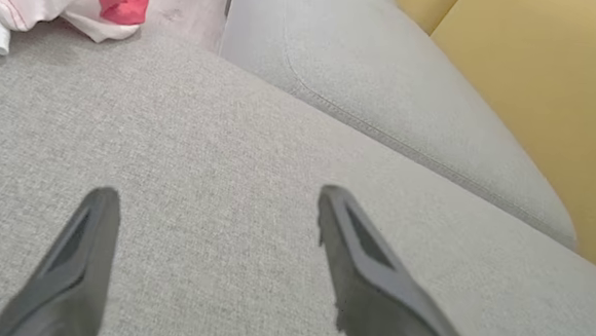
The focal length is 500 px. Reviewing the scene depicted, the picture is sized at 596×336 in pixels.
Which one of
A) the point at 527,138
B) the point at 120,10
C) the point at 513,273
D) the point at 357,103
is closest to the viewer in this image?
the point at 120,10

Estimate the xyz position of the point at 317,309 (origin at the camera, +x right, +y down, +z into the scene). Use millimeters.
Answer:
(9, 68, 244)

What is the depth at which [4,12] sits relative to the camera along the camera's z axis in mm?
250

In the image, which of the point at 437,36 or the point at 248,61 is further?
the point at 437,36

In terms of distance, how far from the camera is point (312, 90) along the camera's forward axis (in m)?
0.660

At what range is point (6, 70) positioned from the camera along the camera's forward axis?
0.804 ft

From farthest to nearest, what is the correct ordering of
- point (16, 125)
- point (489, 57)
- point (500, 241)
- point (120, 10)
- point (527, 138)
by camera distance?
point (489, 57)
point (527, 138)
point (500, 241)
point (120, 10)
point (16, 125)

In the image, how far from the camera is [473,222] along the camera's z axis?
445mm

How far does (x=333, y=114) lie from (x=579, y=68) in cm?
67.1

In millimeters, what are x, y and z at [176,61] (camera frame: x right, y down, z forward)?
(-93, -83, 376)

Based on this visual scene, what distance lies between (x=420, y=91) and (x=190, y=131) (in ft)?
1.893

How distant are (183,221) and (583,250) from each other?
81.6cm

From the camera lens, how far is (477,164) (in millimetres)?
753

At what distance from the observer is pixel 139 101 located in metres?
0.292

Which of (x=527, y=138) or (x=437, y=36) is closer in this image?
(x=527, y=138)

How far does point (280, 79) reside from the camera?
690 millimetres

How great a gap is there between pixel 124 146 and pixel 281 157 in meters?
0.117

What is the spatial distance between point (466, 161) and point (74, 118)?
60.7 centimetres

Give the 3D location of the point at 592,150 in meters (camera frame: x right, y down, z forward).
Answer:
(0.508, -0.031, 0.955)

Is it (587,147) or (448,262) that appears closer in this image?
(448,262)

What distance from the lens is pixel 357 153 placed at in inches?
16.71

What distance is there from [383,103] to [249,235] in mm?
495

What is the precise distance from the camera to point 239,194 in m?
0.276
